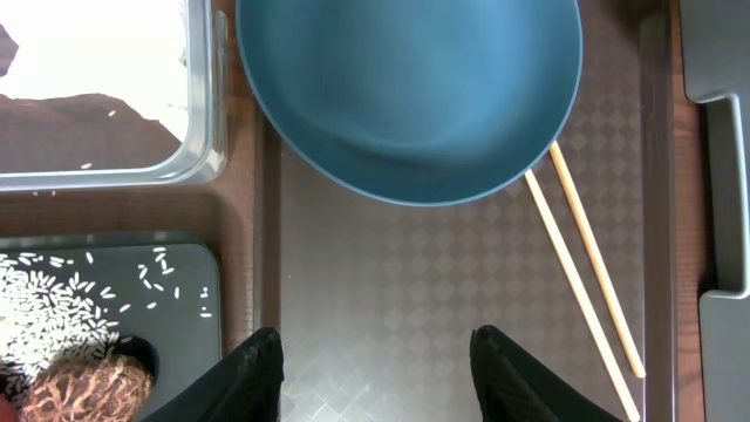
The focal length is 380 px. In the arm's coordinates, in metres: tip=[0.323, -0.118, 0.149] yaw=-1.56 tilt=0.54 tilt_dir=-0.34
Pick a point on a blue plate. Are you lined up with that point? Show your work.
Blue plate: pixel (415, 89)
Spot straight below the gripper: (326, 275)
Error right in the image ≈ 0.057 m
Error up in the image ≈ 0.125 m
Image right, in the arm's axes = (cos(yaw), sin(yaw)) = (cos(-1.56), sin(-1.56)) = (0.011, -1.000)
Image up, in the arm's axes = (-sin(yaw), cos(yaw)) = (1.000, 0.011)
Move = error right × image right + error up × image up = 0.057 × (0.011, -1.000) + 0.125 × (1.000, 0.011) = (0.126, -0.056) m
Target = tip + move = (0.323, -0.118) + (0.126, -0.056) = (0.449, -0.174) m
Length of the move = √(0.126² + (-0.056)²) = 0.138 m
Lined up (within 0.02 m)? 0.138 ≥ 0.02, so no
